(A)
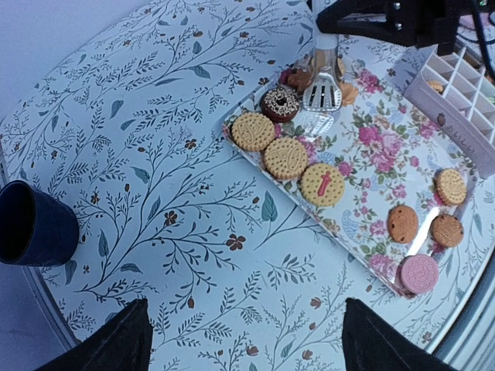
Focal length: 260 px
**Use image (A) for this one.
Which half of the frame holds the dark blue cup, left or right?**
left

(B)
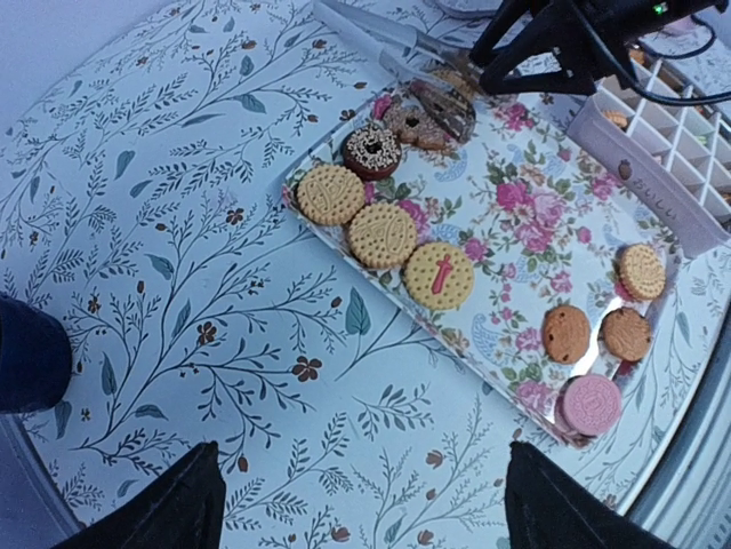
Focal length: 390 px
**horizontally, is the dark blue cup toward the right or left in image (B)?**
left

